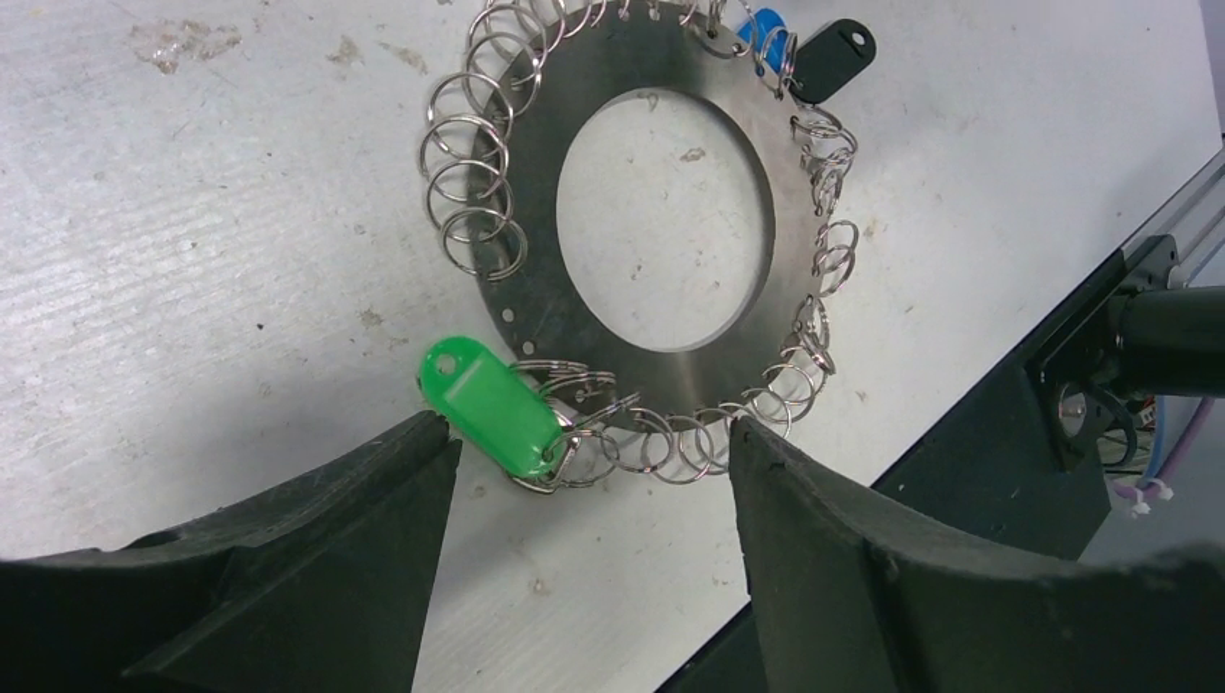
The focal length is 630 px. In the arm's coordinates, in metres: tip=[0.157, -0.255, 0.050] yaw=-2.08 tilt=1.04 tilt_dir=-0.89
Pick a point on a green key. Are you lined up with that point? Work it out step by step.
Green key: pixel (474, 390)
Where the gripper would land if lowered vertically: (527, 417)
Offset right in the picture ~ -0.016 m
Offset up in the picture ~ 0.007 m
Picture right, in the arm's axes = (cos(yaw), sin(yaw)) = (cos(-2.08), sin(-2.08)) = (-0.487, -0.873)
Picture up, in the arm's axes = (-sin(yaw), cos(yaw)) = (0.873, -0.487)
Move = offset right * picture right + offset up * picture up = -0.016 * (-0.487, -0.873) + 0.007 * (0.873, -0.487) = (0.014, 0.011) m
New position = tip + move = (0.157, -0.255) + (0.014, 0.011) = (0.171, -0.244) m
Length of the move = sqrt(0.014**2 + 0.011**2) = 0.018 m
Lined up (within 0.02 m)? 0.018 < 0.02, so yes
